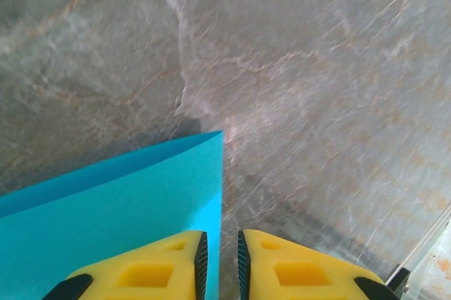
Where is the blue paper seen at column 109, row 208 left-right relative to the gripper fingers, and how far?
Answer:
Left by 1.2 inches
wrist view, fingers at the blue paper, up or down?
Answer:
Up
